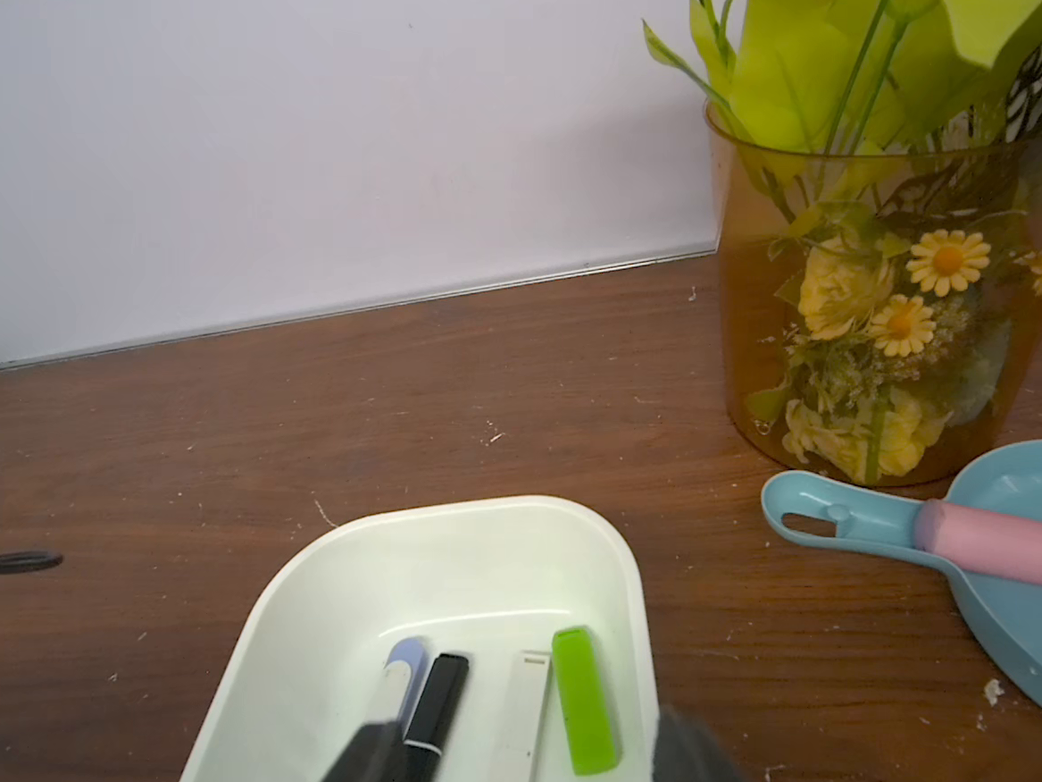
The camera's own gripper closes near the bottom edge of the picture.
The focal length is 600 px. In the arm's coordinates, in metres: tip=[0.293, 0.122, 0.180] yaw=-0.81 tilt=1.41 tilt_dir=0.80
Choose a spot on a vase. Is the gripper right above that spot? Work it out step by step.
Vase: pixel (896, 264)
Going straight down, the gripper lands: below the image
Gap right in the image ≈ 0.152 m
Gap up in the image ≈ 0.185 m
Image right, in the arm's axes = (cos(yaw), sin(yaw)) = (cos(-0.81), sin(-0.81)) = (0.689, -0.724)
Image up, in the arm's axes = (-sin(yaw), cos(yaw)) = (0.724, 0.689)
Move = gap right × image right + gap up × image up = 0.152 × (0.689, -0.724) + 0.185 × (0.724, 0.689) = (0.239, 0.017) m
Goal = tip + move = (0.293, 0.122) + (0.239, 0.017) = (0.532, 0.139) m
Distance to move = √(0.239² + 0.017²) = 0.240 m
Lined up (within 0.02 m)? 0.240 ≥ 0.02, so no
